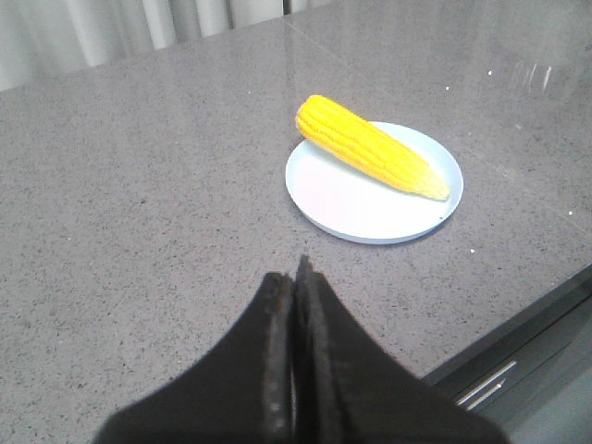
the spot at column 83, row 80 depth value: 67.3cm.
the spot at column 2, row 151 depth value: 55.6cm.
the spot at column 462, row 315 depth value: 37.0cm.
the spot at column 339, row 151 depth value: 47.8cm.
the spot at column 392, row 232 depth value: 43.2cm.
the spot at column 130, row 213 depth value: 47.0cm.
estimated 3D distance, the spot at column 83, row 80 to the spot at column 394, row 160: 48.6cm.
